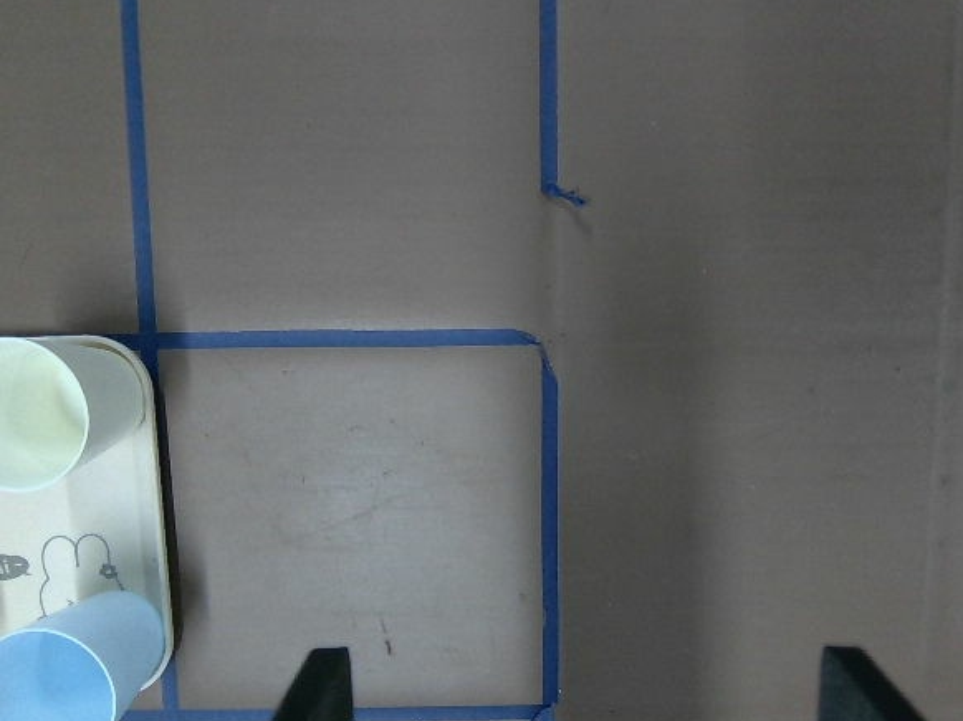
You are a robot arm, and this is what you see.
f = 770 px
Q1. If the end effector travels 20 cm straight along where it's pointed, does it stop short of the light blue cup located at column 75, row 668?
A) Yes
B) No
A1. A

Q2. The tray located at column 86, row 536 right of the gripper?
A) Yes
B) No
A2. B

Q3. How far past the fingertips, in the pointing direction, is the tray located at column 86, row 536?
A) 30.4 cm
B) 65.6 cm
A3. A

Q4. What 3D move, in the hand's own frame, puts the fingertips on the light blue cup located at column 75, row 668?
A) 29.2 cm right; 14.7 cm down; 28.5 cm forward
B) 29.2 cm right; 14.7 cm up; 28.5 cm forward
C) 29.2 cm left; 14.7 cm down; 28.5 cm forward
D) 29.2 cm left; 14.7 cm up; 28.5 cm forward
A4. C

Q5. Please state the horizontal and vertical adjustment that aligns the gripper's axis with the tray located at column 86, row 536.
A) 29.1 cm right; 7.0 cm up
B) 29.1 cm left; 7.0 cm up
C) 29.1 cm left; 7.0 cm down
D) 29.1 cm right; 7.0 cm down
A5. C

